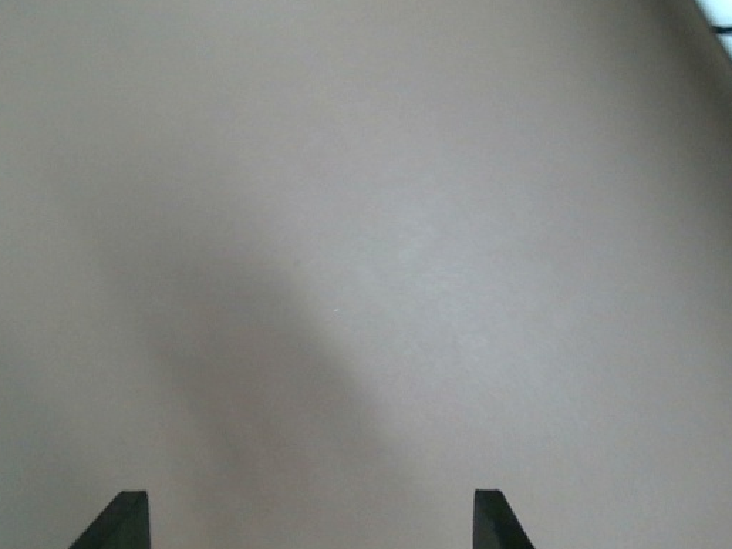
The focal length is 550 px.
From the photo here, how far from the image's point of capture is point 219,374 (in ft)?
1.348

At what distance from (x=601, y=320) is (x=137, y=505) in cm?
36.7

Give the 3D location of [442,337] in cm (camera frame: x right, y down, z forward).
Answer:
(5.7, 4.8, 41.6)

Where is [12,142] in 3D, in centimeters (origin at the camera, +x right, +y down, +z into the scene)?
(-27.3, -10.1, 41.5)

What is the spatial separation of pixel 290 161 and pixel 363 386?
17.8 cm

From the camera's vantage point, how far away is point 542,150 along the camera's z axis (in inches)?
16.62

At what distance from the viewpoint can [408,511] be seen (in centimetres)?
41.0

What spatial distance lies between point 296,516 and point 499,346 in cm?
20.0

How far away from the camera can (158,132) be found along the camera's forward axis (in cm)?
41.7

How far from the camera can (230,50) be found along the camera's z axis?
0.420 meters

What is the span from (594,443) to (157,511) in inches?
13.21

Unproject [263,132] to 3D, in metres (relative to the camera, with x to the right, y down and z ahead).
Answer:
(-0.078, -0.107, 0.419)

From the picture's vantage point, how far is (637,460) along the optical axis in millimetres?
415

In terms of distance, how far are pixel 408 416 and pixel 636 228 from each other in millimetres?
222

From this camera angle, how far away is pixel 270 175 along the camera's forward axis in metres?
0.418

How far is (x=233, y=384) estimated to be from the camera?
411mm

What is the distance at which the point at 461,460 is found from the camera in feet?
1.354

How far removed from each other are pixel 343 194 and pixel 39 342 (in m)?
0.259
